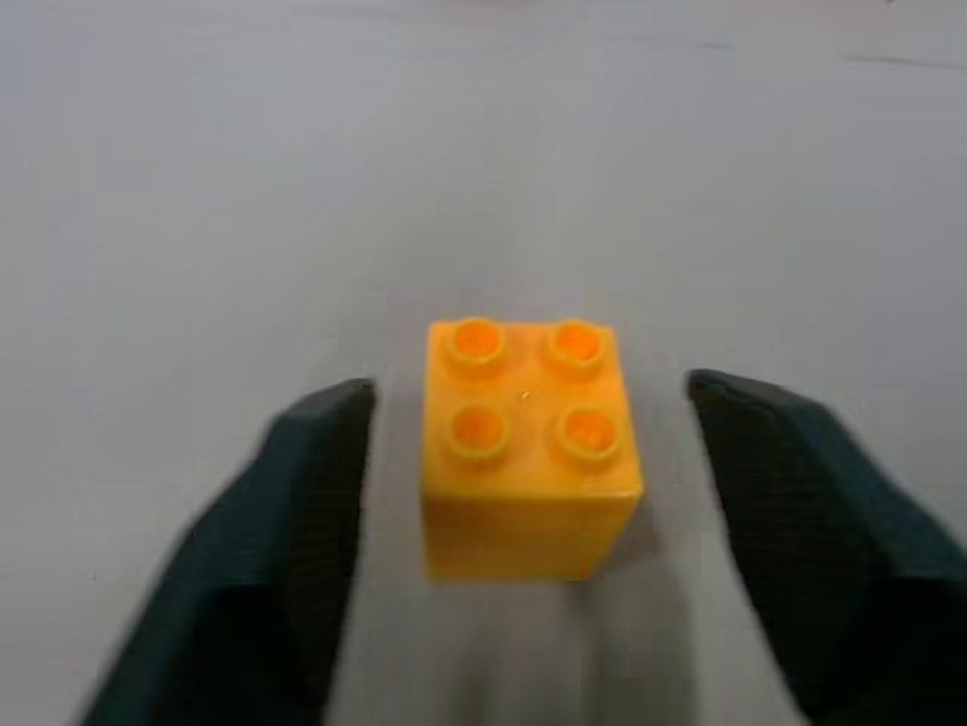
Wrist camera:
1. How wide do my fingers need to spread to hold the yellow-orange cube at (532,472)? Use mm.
Around 32 mm, I'd say.
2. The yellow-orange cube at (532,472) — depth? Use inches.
It's 3.5 in away.
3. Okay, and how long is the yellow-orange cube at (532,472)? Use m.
About 0.046 m.
